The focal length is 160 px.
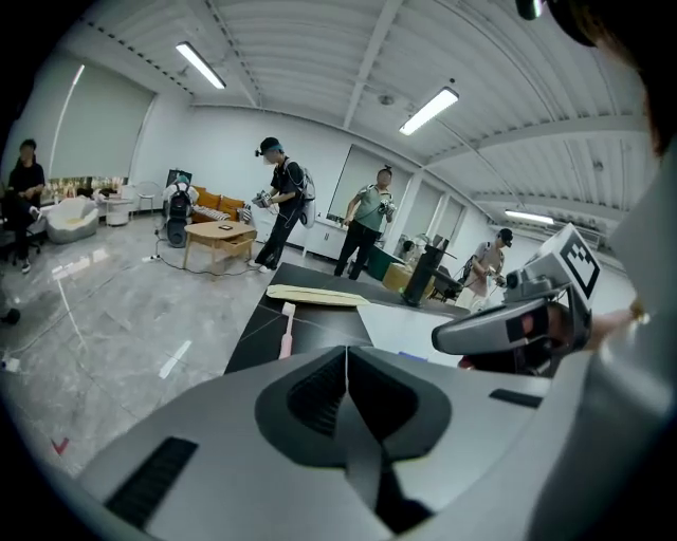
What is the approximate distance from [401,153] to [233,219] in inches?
144.67

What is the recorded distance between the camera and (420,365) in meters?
0.072

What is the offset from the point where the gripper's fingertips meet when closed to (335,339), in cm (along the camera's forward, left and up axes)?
(10.7, 1.6, -4.6)

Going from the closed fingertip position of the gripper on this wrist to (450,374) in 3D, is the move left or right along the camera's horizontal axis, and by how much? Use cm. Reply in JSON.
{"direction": "right", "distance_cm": 4.2}

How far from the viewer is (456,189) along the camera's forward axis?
328.1cm

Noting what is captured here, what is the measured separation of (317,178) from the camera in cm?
306.0

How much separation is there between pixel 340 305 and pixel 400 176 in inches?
160.04

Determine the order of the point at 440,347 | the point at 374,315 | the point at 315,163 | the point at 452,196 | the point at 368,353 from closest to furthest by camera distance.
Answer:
the point at 368,353
the point at 440,347
the point at 374,315
the point at 315,163
the point at 452,196

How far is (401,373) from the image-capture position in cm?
6.6

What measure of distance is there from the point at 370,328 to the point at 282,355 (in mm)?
175

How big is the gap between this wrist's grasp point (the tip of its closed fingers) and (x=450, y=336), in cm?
8.6

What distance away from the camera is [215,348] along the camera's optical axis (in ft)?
2.580

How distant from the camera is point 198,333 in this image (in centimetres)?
80.9

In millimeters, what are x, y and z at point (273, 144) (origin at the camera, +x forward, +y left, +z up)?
(1360, 714, 1328)

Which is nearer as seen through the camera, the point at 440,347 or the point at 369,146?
the point at 440,347

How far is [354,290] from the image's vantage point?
0.424 meters

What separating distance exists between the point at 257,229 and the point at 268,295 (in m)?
3.244

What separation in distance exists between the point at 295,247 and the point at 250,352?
11.006 feet

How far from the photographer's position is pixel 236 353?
0.457 ft

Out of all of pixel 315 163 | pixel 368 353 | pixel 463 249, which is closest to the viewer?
pixel 368 353

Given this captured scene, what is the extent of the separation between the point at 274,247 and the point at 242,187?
1.983m

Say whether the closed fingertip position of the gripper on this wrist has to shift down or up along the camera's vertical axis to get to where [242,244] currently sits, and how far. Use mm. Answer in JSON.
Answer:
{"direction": "up", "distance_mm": 317}

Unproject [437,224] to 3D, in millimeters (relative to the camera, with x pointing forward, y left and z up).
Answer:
(3798, -2547, 1203)

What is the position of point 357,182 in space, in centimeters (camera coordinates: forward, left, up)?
(326.2, -34.7, 193.3)

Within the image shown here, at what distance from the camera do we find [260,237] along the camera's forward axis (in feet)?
9.836

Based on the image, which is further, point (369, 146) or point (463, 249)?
point (463, 249)

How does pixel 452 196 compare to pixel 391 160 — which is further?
pixel 452 196
